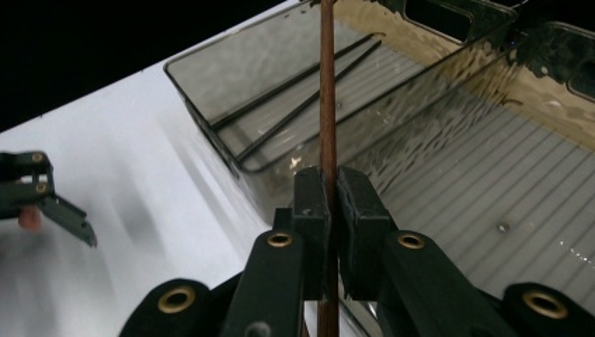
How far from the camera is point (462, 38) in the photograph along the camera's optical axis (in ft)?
0.982

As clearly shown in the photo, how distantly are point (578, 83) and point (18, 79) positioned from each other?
0.600 m

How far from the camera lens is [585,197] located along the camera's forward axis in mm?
224

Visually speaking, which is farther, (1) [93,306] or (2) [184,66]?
(2) [184,66]

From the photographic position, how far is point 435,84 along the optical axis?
24.1cm

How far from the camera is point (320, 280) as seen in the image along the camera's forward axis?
7.7 cm

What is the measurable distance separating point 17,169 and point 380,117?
0.827 feet

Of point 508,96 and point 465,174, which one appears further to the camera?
point 508,96

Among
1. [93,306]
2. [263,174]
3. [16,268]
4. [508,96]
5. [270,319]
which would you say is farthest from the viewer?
[508,96]

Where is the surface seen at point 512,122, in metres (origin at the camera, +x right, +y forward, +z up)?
(0.196, 0.274, 0.042)

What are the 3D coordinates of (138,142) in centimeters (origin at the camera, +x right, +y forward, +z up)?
(-16.7, 32.0, 2.9)

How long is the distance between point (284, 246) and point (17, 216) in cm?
23.4

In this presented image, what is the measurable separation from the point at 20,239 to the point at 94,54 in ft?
0.857

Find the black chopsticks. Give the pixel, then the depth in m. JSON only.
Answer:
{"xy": [301, 106], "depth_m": 0.317}

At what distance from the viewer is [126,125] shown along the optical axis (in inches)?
13.32

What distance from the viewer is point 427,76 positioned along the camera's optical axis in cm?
22.3

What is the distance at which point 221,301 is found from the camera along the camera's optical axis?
63 millimetres

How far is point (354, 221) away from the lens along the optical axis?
0.076m
